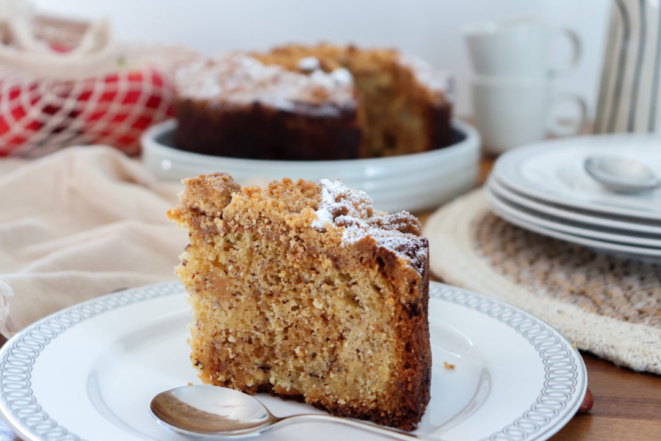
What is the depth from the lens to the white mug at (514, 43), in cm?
82.5
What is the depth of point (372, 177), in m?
0.694
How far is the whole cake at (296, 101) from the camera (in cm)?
73.8
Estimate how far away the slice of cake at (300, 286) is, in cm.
48.7
